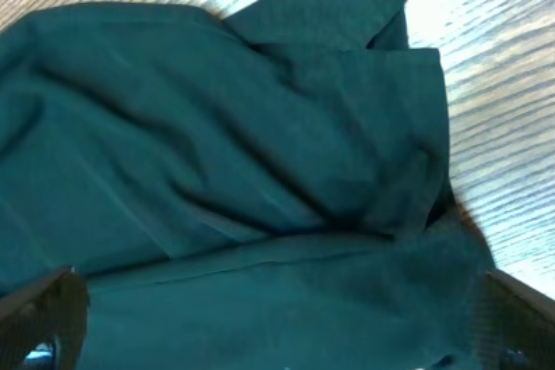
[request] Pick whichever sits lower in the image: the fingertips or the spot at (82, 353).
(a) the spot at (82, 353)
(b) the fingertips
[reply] (a)
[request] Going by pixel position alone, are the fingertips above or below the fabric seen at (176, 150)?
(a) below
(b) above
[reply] (a)
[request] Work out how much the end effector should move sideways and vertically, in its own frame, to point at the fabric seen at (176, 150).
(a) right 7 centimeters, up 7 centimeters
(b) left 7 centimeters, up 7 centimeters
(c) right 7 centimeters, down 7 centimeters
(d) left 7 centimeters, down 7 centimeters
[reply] (d)
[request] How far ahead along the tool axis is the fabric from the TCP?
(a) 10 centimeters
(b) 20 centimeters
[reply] (b)
